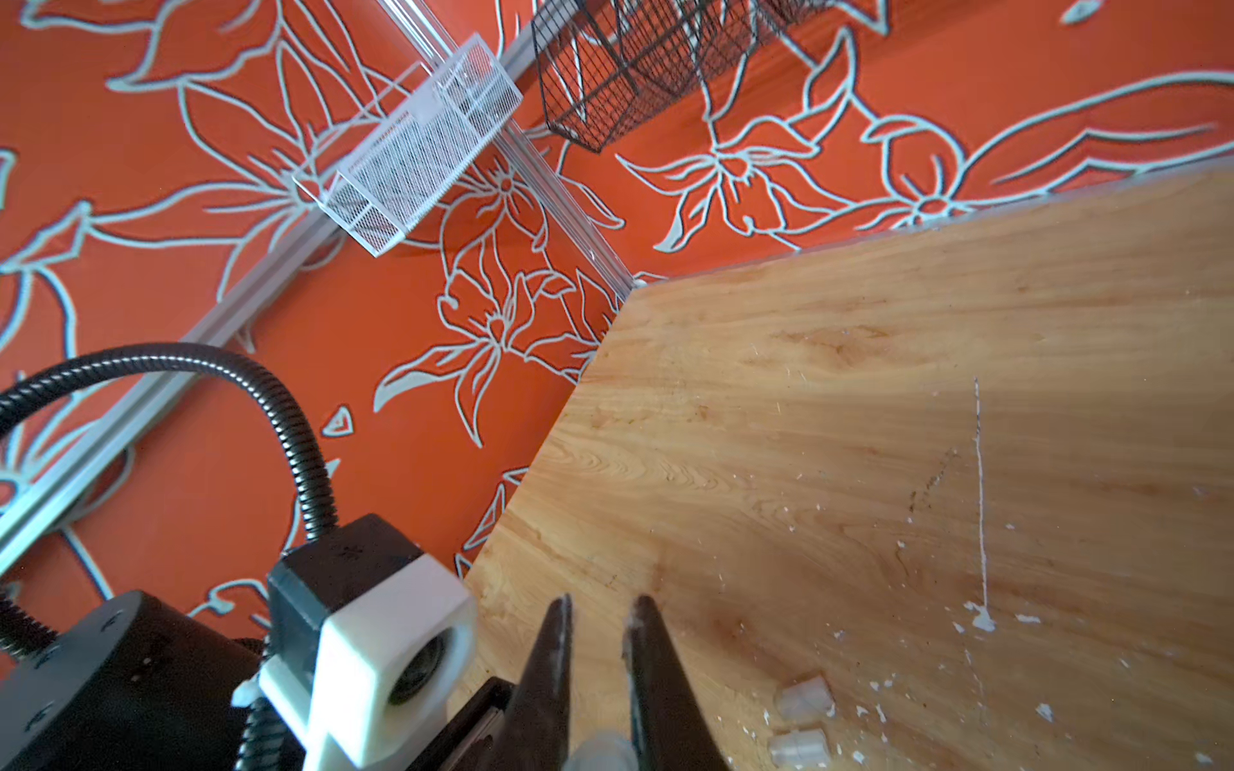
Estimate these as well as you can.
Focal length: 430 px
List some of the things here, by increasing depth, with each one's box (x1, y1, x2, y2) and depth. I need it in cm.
1. clear plastic piece: [775, 675, 834, 723], 28.7 cm
2. white wire basket: [295, 35, 522, 256], 47.0 cm

